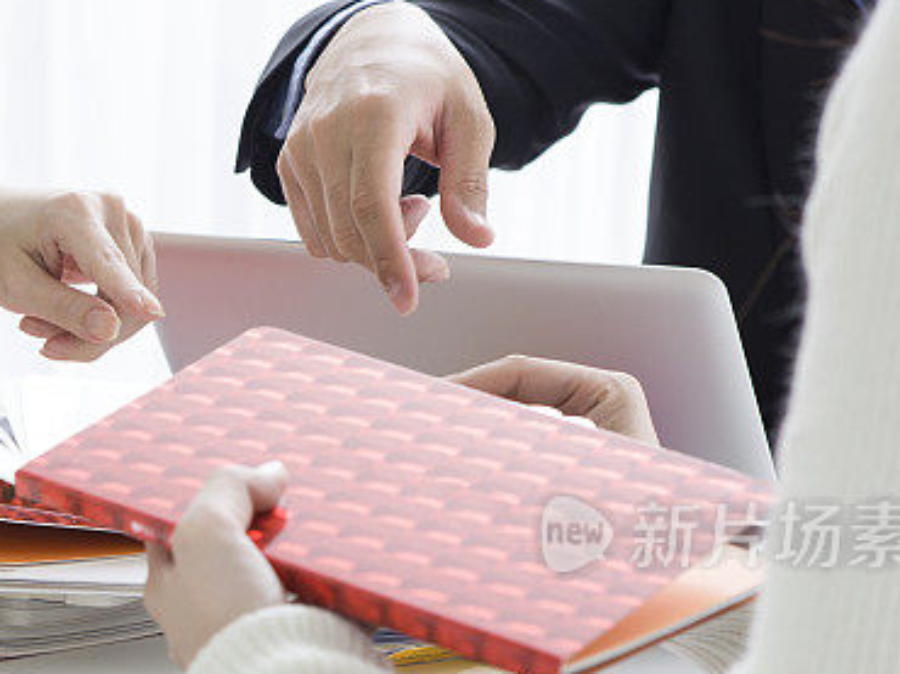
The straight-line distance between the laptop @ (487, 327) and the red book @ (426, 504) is 13.9 inches.
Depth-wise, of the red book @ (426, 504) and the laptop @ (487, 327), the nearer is the red book.
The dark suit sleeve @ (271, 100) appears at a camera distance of 56.0 inches.
